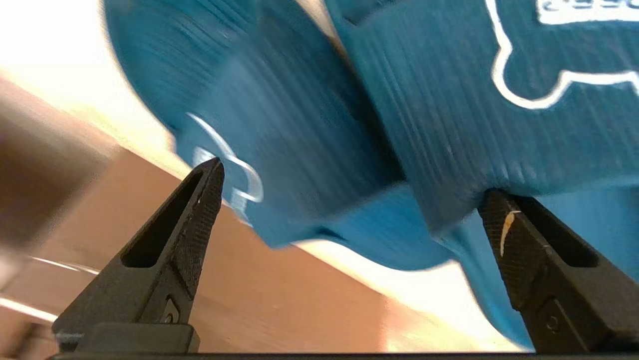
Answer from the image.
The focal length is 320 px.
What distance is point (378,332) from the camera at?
Maybe 360 millimeters.
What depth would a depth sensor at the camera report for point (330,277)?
Roughly 351 millimeters.
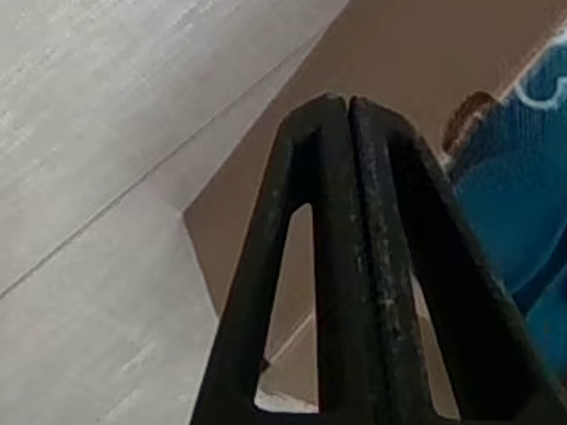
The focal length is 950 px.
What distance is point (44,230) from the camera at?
Maybe 458 millimeters.
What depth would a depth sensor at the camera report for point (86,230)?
Roughly 465 millimeters.
